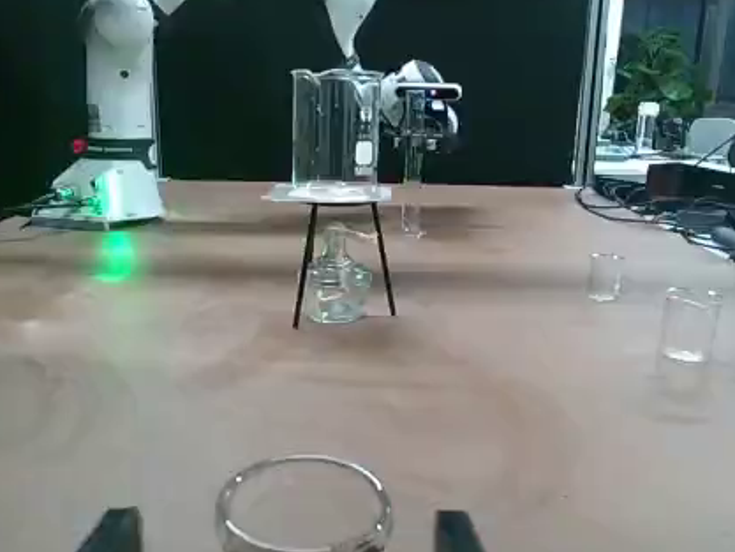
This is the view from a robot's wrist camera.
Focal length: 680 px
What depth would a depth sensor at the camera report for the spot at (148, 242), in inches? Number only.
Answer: 42.1
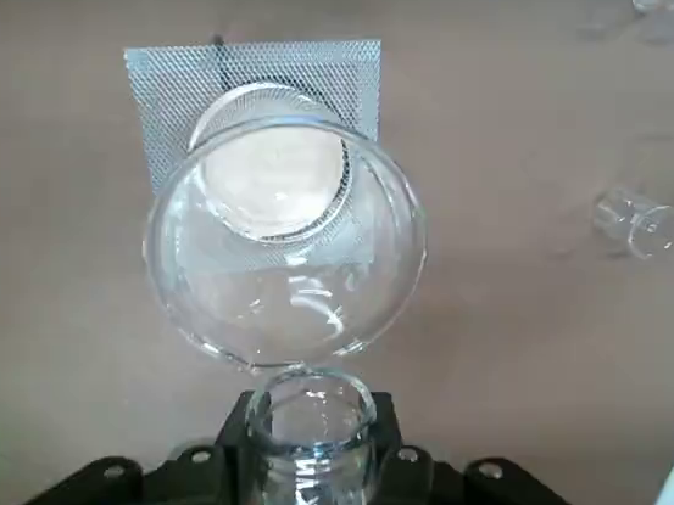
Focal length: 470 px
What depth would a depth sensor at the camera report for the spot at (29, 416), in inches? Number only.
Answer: 18.3
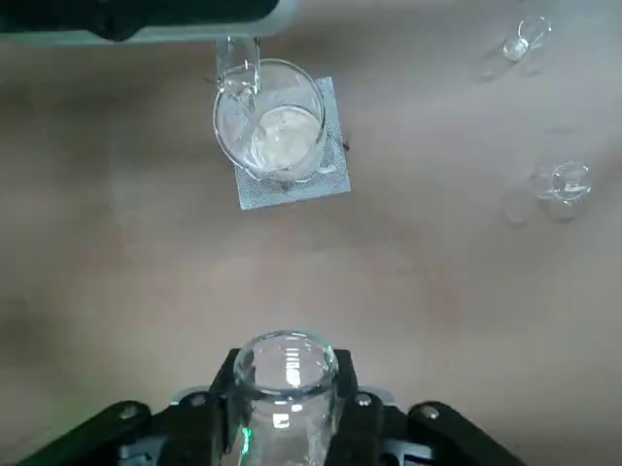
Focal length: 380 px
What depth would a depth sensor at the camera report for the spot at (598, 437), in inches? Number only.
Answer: 21.2
